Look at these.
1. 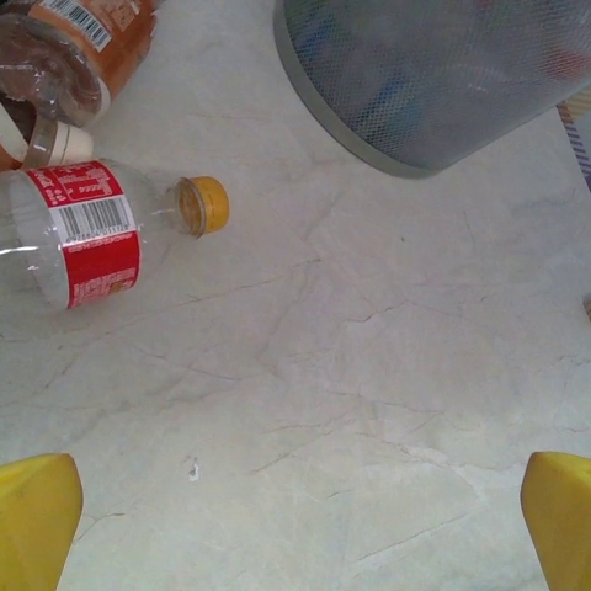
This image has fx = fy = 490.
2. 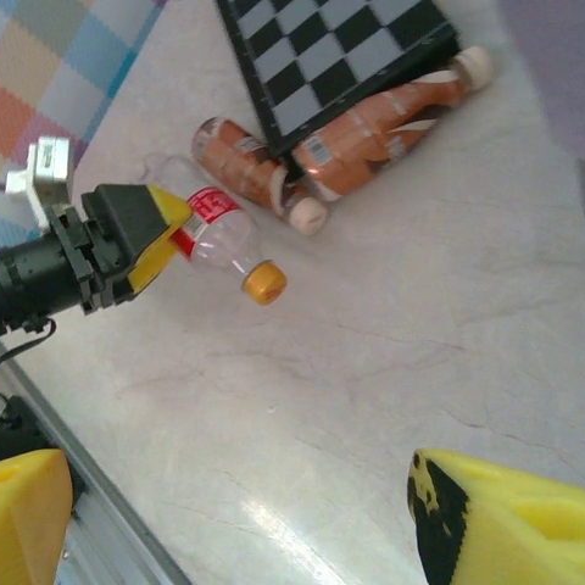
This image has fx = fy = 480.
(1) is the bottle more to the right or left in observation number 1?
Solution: Left.
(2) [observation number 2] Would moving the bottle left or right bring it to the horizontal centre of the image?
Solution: Left.
